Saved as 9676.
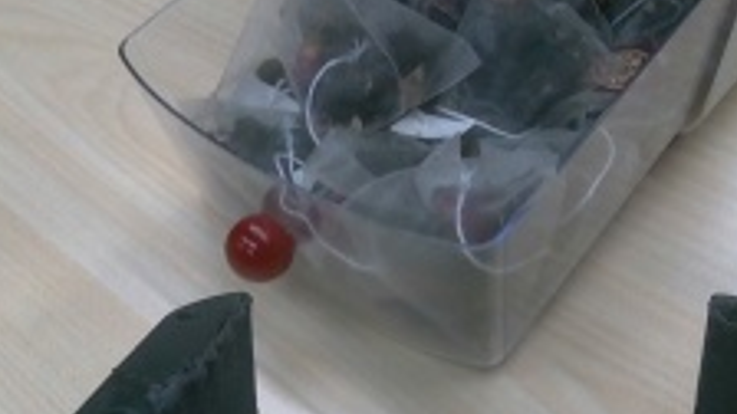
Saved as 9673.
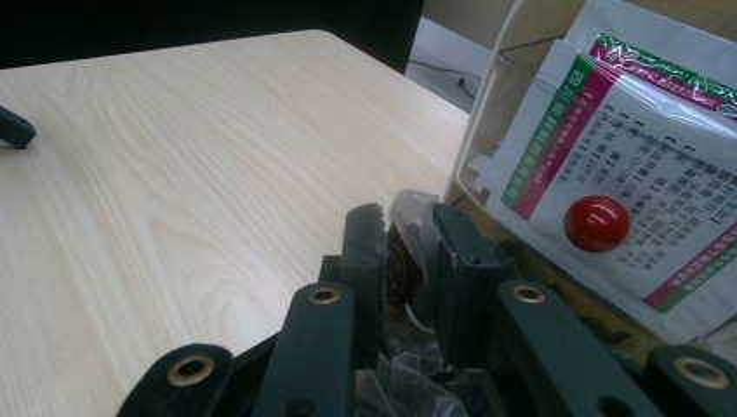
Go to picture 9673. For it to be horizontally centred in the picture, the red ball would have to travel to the left.
